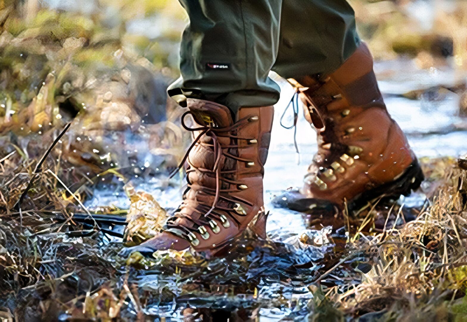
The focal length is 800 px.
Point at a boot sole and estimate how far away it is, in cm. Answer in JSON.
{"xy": [359, 200], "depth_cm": 161.4}
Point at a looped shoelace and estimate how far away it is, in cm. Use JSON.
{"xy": [215, 170], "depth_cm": 140.6}
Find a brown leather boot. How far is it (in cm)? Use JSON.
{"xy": [351, 140], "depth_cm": 160.6}
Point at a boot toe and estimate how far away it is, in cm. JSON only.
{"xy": [157, 244], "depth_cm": 131.7}
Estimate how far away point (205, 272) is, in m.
1.276
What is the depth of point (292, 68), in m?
1.580
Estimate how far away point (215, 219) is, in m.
1.391
